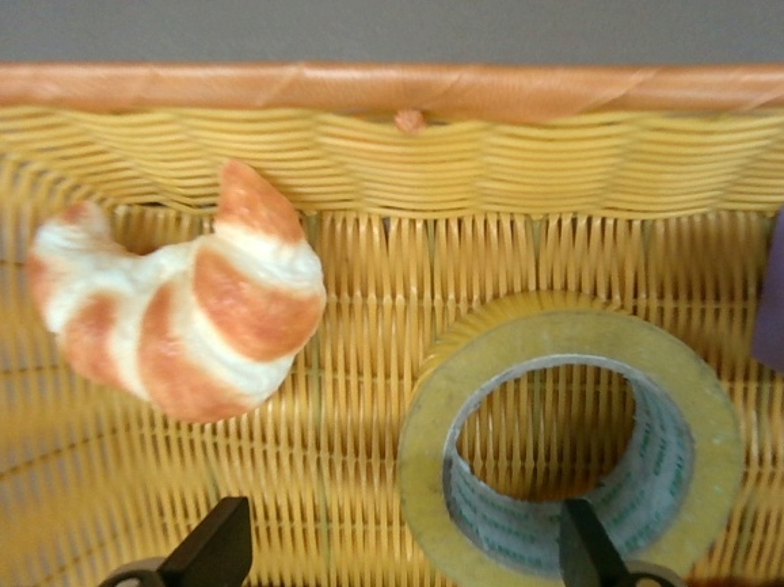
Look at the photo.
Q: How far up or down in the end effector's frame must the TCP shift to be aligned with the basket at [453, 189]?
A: up: 4.3 inches
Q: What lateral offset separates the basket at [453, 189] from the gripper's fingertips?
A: right: 0.6 inches
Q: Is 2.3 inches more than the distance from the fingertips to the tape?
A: no
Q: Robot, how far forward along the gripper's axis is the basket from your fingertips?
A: 1.2 inches
